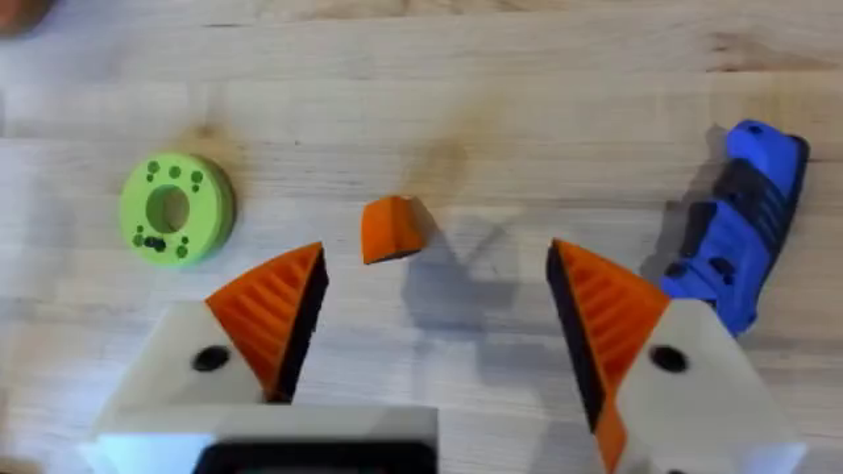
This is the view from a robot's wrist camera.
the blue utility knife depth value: 11 in
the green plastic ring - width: 4 in
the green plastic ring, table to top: 1 in
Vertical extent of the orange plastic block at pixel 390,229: 3 in
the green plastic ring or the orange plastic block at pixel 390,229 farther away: the green plastic ring
